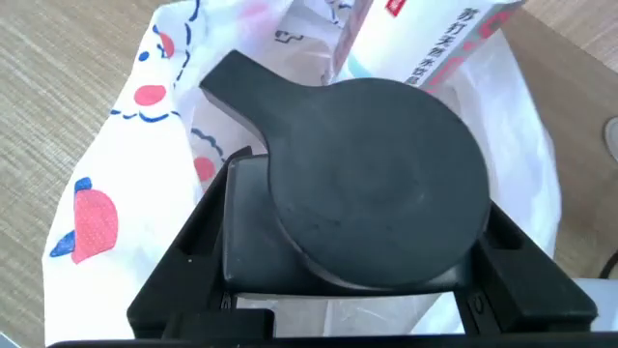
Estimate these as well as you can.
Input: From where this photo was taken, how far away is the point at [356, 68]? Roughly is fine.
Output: About 0.15 metres.
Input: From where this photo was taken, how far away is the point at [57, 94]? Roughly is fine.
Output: About 0.22 metres.
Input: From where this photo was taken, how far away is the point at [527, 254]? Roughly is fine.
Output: About 0.08 metres.
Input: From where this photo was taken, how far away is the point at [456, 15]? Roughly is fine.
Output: About 0.11 metres.
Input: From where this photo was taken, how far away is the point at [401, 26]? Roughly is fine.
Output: About 0.12 metres.
